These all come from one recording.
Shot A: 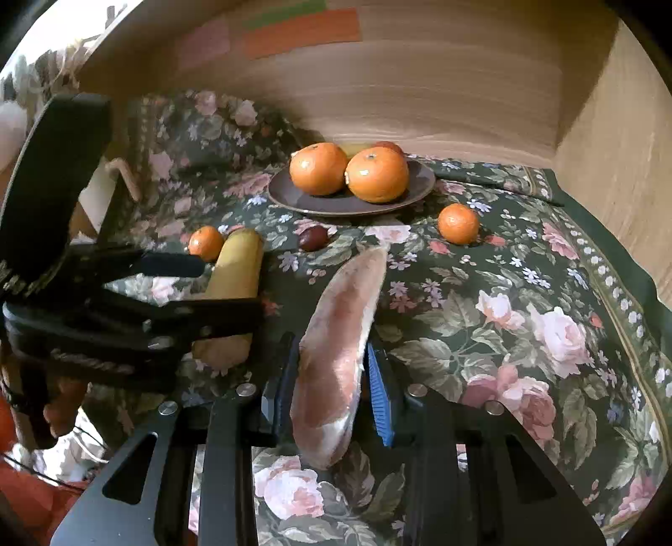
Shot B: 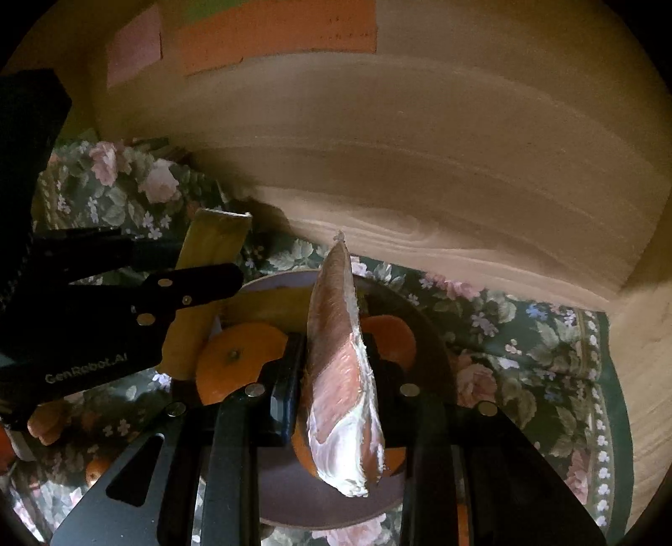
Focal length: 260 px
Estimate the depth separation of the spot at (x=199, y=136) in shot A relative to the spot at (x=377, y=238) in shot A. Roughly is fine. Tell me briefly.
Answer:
Roughly 12 cm.
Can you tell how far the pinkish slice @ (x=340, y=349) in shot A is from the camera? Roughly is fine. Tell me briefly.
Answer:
Somewhere near 10 cm.
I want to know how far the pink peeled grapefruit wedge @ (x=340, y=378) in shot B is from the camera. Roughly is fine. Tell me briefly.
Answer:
It's about 8 cm away.
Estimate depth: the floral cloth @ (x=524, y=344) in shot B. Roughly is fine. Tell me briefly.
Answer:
Approximately 18 cm.
